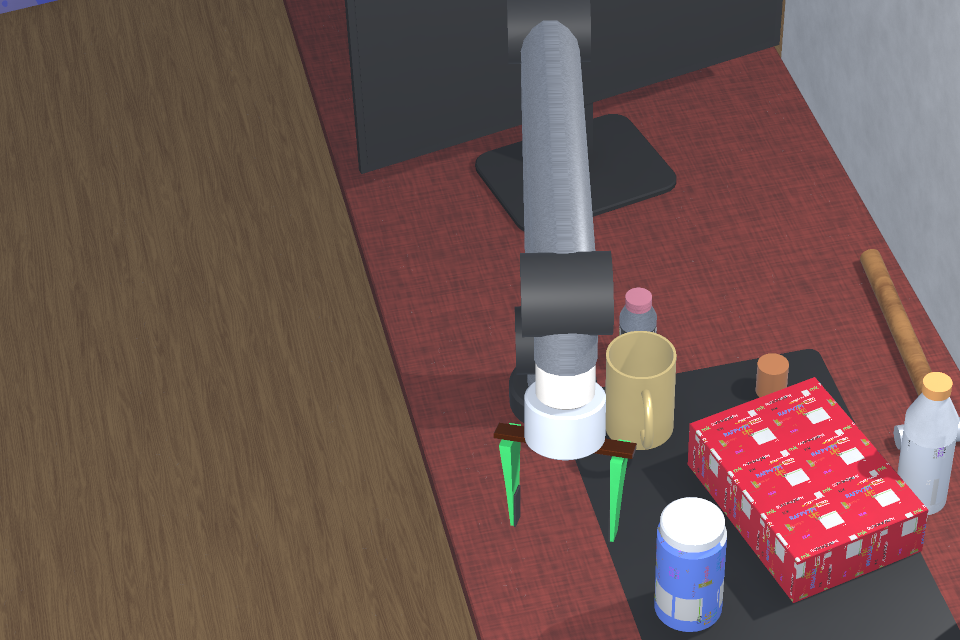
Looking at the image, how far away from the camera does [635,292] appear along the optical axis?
8.394 feet

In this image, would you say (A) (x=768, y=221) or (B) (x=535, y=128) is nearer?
(B) (x=535, y=128)

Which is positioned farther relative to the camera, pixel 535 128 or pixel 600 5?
pixel 600 5

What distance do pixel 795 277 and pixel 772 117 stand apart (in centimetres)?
31.4

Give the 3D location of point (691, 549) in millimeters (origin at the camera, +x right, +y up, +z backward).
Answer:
(209, -226, -2232)

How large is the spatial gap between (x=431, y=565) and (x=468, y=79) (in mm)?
976

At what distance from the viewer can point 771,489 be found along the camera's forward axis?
93.49 inches

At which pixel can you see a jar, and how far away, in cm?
(690, 564), 224.3 cm

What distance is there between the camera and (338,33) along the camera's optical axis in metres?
3.11

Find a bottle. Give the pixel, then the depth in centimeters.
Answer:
[930, 442], 235.5 centimeters

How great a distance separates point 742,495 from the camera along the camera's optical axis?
237.8 cm

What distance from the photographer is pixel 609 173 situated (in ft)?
9.37

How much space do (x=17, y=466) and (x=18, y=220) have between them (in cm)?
61.3

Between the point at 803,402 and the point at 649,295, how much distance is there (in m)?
0.22

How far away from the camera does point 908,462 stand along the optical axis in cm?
239.0

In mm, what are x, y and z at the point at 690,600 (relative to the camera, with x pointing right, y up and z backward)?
(212, -283, -2281)

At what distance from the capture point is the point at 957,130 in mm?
3102

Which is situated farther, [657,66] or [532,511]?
[657,66]

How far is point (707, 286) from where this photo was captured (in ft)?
8.89
